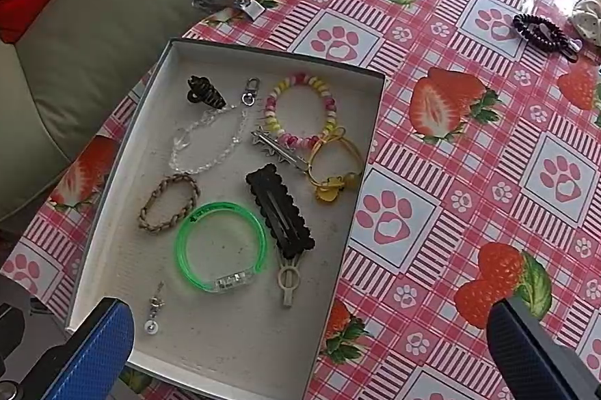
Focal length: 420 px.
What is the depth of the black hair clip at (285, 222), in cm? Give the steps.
Physical size ≈ 8.1 cm
Endpoints: (259, 169), (301, 254)
Apparent size = √((301 - 259)² + (254 - 169)²) = 95 px
Depth = focal length × physical size / apparent size = 420 × 8.1 / 95 = 35.8 cm
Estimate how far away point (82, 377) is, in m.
0.08
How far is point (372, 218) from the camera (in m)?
0.35
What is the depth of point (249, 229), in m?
0.35
